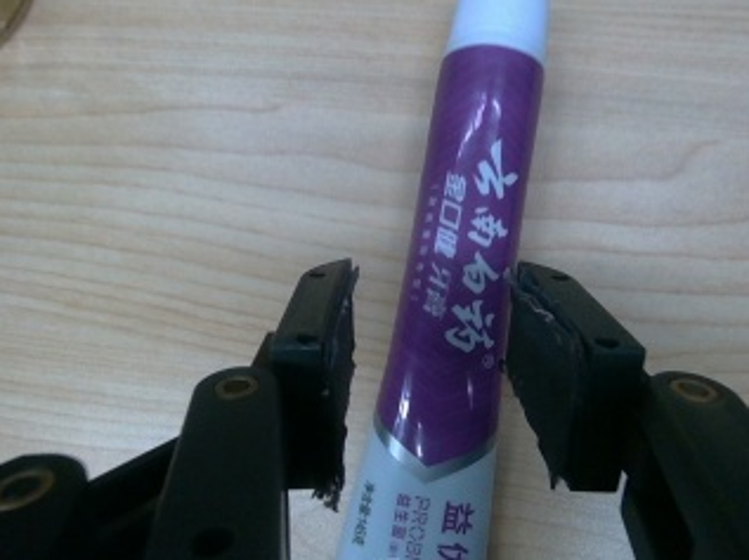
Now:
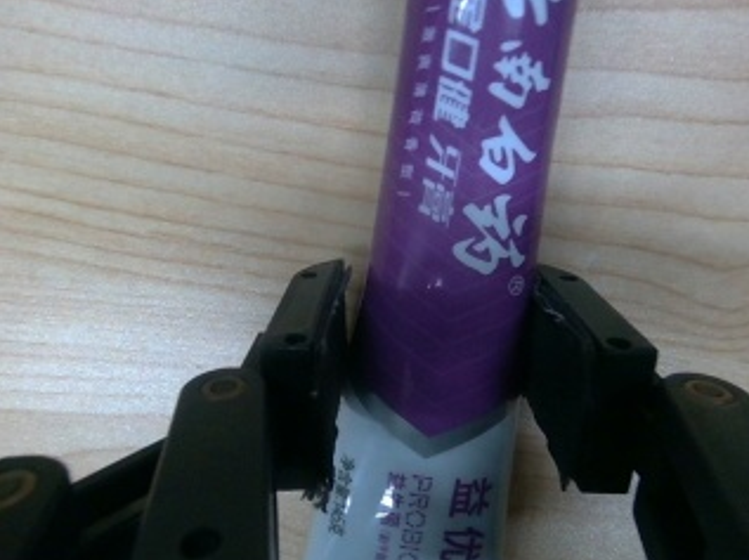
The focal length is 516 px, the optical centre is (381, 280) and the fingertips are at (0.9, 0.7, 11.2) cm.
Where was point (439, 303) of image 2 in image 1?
[435, 370]
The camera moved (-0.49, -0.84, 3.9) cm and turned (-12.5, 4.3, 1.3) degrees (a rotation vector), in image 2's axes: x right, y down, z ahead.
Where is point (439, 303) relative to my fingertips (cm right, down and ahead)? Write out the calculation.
Same point in image 1: (435, 370)
Lens distortion: small
Without the rotation = (435, 370) rotated by (12.5, -4.3, -1.3) degrees = (396, 256)
Shift in y = 256 - 303 = -47 px
Pixels from centre = 256 - 280 = -24 px
Depth = (focal length * move down - pixels from centre * move ahead) / shift = (516 * (-0.84) - (-24) * 3.9) / (-47) = (-433.44 - (-93.6)) / (-47) = -339.84 / (-47) = 7.2 cm
Right of the camera = (x - centre x) * depth / focal length = (439 - 381) * 7.2 / 516 = 0.8 cm
Down from the camera = (y - centre y) * depth / focal length = (303 - 280) * 7.2 / 516 = 0.3 cm
From the fingertips = (right, down, depth) - fingertips = (0.8, 0.3, 7.2) - (0.9, 0.7, 11.2) = (-0.1, -0.4, -4.0) cm
Between the fingers? maybe
